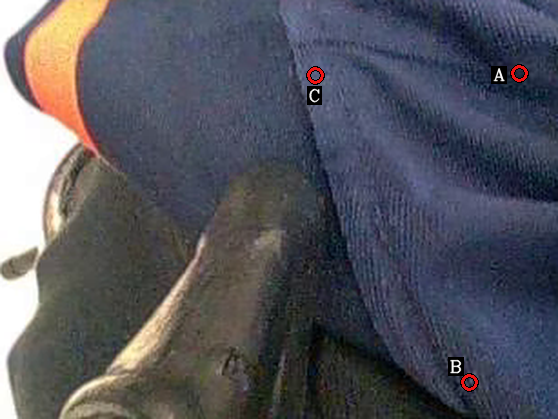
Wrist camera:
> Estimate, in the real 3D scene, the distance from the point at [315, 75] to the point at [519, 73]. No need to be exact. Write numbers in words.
Three centimetres
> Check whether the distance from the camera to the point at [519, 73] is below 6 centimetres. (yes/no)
No
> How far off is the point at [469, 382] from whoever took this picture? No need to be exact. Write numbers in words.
Ten centimetres
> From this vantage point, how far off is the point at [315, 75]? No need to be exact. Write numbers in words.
Twelve centimetres
